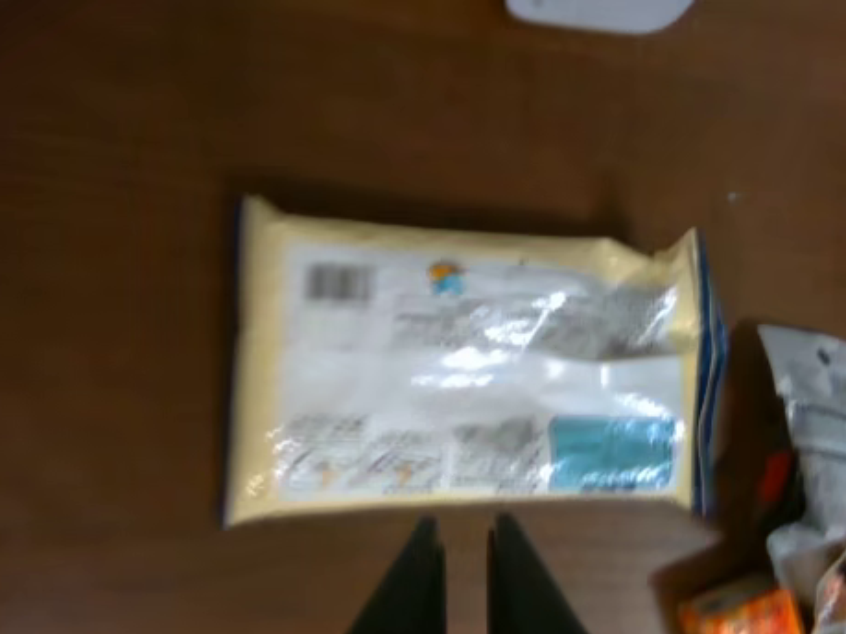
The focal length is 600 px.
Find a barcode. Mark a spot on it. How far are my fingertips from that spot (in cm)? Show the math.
Where the fingertips would meet: pixel (465, 544), depth: about 9.5 cm
Barcode: pixel (336, 282), depth: about 24.1 cm
Ahead = object depth - fingertip depth = 24.1 - 9.5 = 14.6 cm
Right of the fingertips: about -5.3 cm
Down from the fingertips: about -5.4 cm
Distance = sqrt(ahead^2 + right^2 + down^2) = sqrt(14.6^2 + (-5.3)^2 + (-5.4)^2) = 16.4 cm
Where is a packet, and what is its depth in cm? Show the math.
Position in the image: (476, 365)
Opposite edges: (237, 361), (716, 386)
Size in the image = sqrt((716 - 237)^2 + (386 - 361)^2) = 480 px
Actual size: about 21.6 cm
Distance = focal length * actual size / size in the image = 600 * 21.6 / 480 = 27.0 cm
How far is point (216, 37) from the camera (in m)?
0.261
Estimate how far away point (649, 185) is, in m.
0.309
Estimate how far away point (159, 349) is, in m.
0.257
